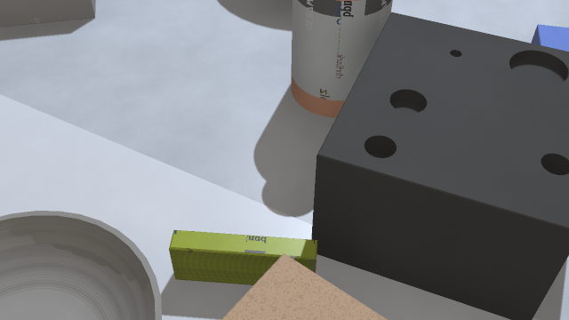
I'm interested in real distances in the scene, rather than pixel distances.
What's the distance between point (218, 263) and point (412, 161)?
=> roughly 11 centimetres
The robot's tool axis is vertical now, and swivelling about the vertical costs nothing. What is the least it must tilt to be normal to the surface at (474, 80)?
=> roughly 0°
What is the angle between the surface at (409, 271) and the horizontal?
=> roughly 90°
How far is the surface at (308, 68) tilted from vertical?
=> roughly 0°
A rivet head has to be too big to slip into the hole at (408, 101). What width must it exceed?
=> roughly 2 centimetres
